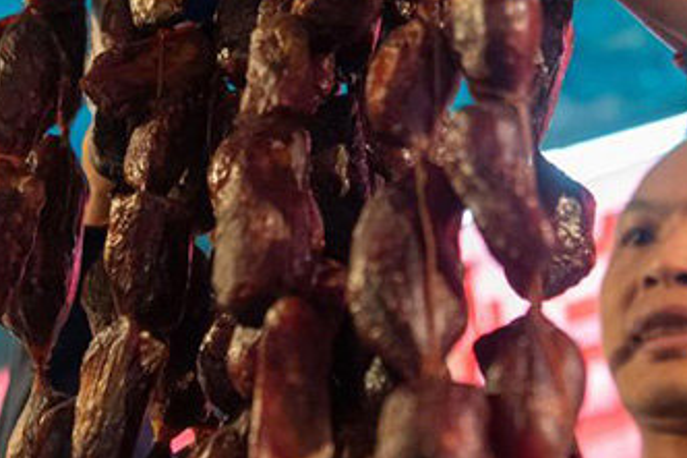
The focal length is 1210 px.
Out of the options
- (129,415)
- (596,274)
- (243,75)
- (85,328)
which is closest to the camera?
(129,415)

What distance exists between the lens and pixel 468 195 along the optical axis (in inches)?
18.5

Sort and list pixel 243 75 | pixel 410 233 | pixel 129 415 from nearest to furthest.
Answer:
pixel 410 233, pixel 129 415, pixel 243 75

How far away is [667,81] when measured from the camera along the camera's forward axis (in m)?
1.94

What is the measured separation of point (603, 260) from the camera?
1993 millimetres

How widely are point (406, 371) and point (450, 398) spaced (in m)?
0.03

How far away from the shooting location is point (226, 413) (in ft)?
1.97

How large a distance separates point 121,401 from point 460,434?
215 millimetres

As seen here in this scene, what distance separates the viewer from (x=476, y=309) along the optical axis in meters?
2.03

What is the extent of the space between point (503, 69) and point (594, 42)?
145 centimetres

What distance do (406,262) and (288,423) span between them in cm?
8

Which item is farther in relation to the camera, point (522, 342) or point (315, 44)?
point (315, 44)

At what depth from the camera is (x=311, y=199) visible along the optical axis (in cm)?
55

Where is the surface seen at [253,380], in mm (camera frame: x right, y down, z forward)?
(-39, 65, 523)

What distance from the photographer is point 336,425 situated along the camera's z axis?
527 mm

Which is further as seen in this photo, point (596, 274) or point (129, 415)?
point (596, 274)

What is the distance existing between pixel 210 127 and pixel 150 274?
110 millimetres

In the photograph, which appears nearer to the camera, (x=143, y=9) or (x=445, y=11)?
(x=445, y=11)

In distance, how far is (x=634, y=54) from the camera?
1.89m

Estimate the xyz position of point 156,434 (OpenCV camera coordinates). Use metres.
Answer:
(-0.10, 0.11, 0.64)

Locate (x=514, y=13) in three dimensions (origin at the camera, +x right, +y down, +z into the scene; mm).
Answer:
(68, -86, 482)

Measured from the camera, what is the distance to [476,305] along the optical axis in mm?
2033

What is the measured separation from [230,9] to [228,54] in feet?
0.14
